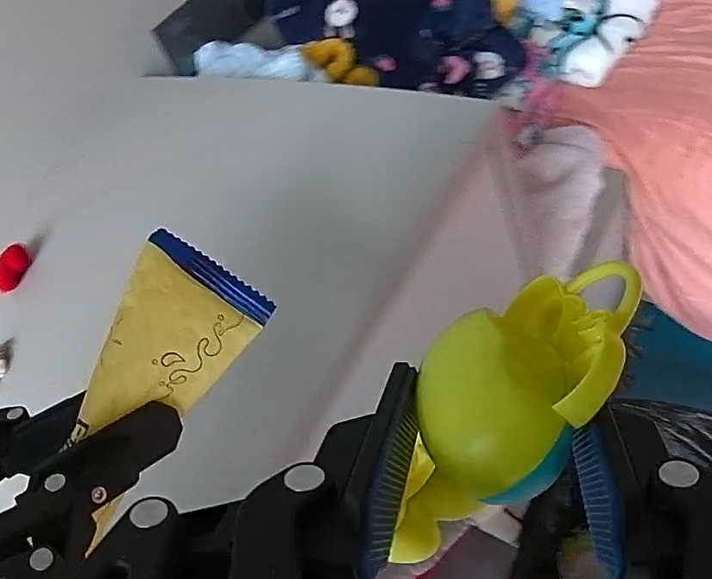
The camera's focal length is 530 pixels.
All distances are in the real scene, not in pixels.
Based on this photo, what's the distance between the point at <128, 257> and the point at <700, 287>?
74.2 centimetres.
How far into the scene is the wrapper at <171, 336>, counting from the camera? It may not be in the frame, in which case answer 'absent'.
15.7 centimetres.
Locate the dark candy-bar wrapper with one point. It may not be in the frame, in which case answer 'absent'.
absent
